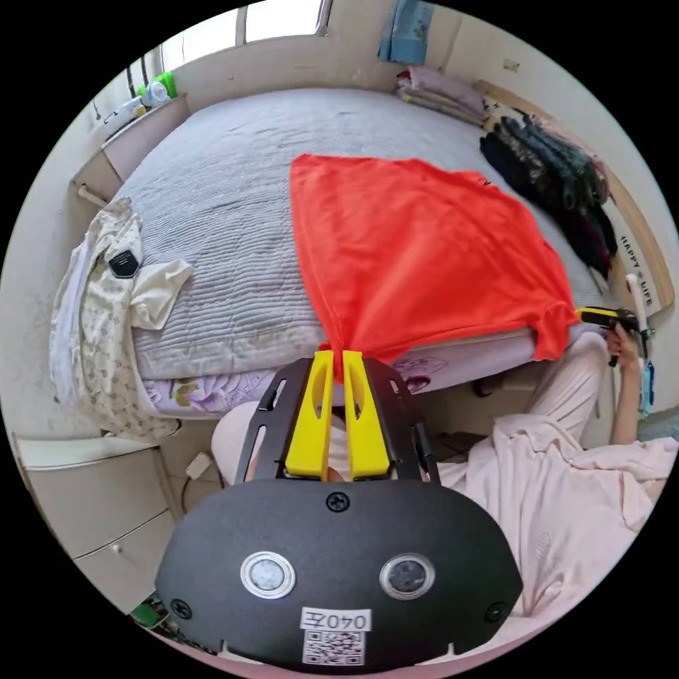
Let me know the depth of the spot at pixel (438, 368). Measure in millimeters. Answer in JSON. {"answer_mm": 283}
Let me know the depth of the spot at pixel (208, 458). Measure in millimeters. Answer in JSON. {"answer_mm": 659}
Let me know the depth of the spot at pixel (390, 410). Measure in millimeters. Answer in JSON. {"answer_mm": 82}
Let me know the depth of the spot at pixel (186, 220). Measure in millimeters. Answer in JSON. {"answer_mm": 302}
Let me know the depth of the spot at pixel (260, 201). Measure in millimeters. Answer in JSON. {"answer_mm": 323}
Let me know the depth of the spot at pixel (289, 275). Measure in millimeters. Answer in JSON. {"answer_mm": 279}
